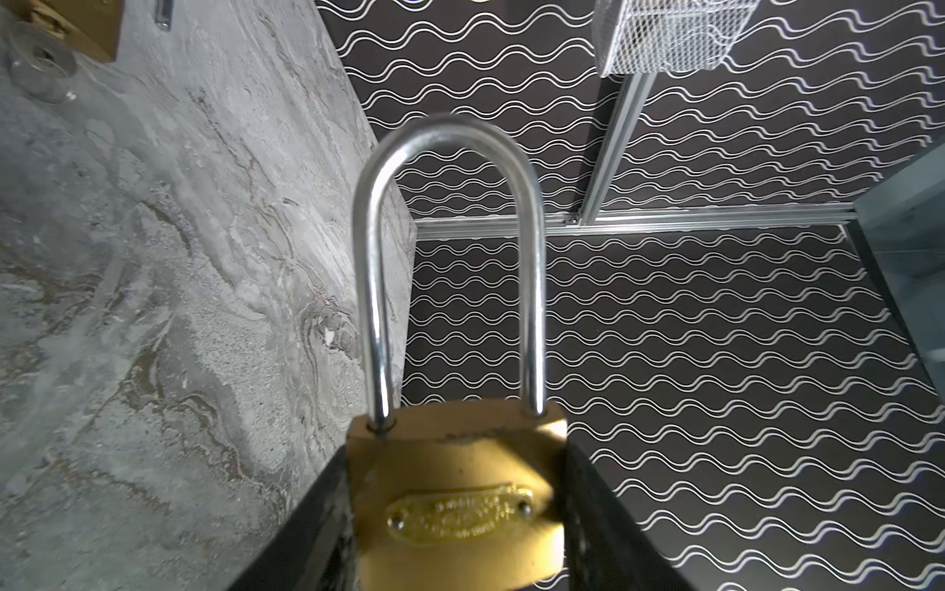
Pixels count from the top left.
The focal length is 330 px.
The TCP must translate sideways to align with the brass padlock at [454, 469], by 2 millimetres left.
The camera depth at the glossy steel shackle at [441, 130] is 80 millimetres.
To be in line with the glossy steel shackle at [441, 130], the fingertips should slide 5 millimetres left.
